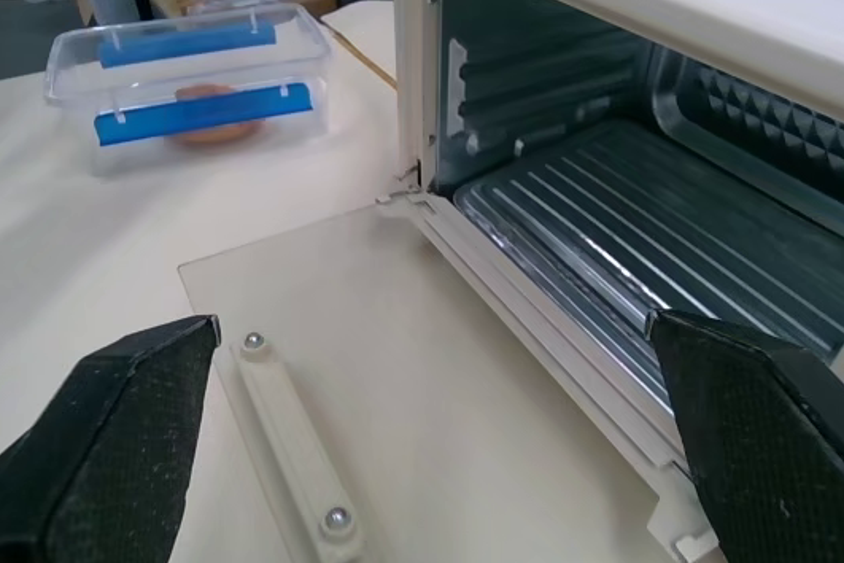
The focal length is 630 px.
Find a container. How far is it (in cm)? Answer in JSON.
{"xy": [126, 62], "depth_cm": 50.6}
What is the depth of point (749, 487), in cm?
7.4
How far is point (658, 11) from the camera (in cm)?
19.7
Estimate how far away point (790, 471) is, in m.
0.067
